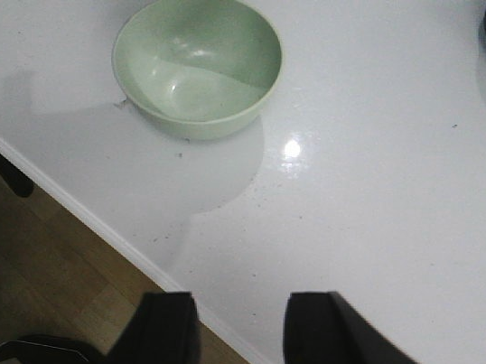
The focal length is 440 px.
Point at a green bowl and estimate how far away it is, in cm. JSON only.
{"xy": [196, 62], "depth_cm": 40.6}
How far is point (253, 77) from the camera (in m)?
0.392
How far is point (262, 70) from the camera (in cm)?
37.9
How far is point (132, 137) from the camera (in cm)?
38.4
